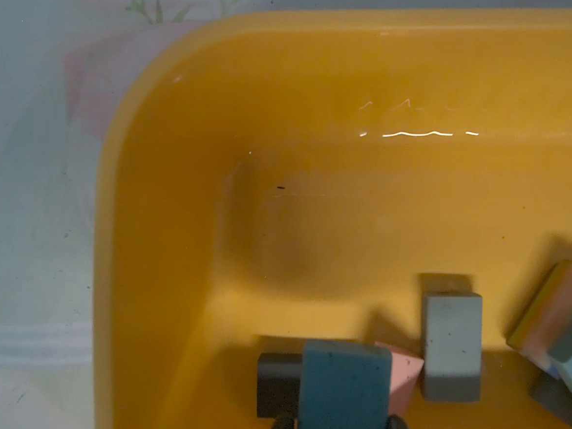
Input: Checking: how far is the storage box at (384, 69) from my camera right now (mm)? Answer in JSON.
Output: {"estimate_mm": 107}
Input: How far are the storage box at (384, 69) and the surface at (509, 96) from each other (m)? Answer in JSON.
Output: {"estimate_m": 0.052}
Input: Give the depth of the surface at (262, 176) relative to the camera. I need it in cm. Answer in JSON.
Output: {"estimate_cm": 15.5}
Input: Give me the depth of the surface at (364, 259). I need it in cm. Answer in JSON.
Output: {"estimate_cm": 14.6}
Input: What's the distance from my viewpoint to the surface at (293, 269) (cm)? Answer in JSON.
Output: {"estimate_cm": 15.1}
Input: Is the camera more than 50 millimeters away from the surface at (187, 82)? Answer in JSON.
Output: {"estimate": true}
